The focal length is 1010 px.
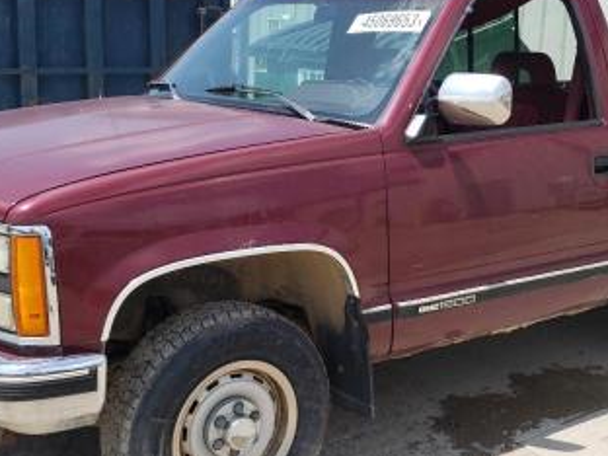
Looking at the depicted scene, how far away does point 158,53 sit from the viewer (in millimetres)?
10587

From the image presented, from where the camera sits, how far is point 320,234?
3500 millimetres

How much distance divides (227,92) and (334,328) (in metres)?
1.22

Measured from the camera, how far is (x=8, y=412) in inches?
117

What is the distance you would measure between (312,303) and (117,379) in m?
0.84

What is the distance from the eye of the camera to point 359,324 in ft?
12.1

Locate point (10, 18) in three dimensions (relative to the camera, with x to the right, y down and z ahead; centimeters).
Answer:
(-276, -197, 958)

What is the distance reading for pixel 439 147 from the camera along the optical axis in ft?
12.6

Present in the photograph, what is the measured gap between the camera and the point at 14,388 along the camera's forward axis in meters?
2.95

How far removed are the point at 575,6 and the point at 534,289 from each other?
1326mm

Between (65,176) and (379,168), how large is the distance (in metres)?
1.13

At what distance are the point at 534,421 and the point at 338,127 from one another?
1828 millimetres

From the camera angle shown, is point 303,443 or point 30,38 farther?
point 30,38

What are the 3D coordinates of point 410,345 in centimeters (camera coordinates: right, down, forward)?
(42, 46, 392)

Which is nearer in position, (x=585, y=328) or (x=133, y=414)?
(x=133, y=414)

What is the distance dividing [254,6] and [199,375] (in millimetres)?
2193

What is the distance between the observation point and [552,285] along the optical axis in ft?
14.3

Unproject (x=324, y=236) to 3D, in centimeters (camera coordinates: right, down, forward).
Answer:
(7, 3, 351)

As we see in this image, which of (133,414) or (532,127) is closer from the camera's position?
(133,414)

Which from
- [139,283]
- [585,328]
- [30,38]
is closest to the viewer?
[139,283]

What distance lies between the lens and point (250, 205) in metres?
3.33

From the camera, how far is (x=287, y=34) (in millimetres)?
4497

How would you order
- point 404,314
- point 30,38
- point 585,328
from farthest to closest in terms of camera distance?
point 30,38
point 585,328
point 404,314
